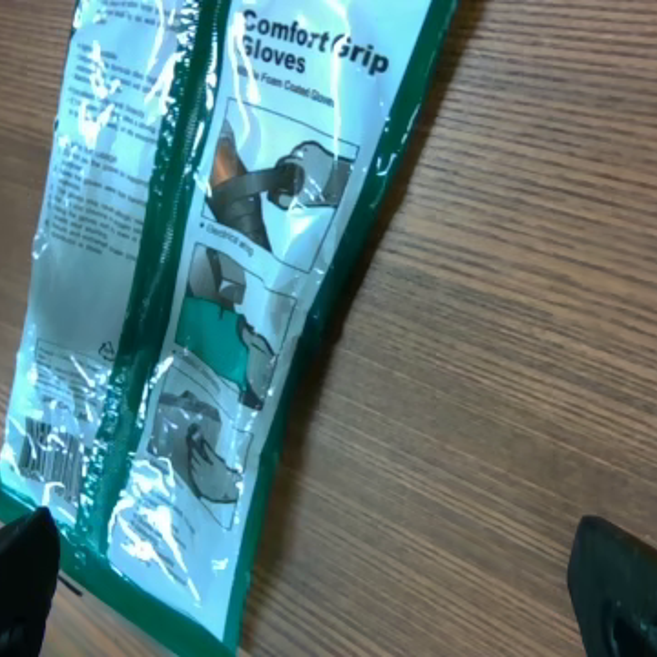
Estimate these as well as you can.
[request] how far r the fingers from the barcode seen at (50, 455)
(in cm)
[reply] 19.1
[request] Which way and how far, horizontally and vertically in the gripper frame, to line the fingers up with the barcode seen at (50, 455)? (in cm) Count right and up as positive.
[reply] [-11.2, -8.2]
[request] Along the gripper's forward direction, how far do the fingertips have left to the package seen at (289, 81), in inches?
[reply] 4.2
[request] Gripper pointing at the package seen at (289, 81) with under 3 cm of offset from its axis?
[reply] Nope.
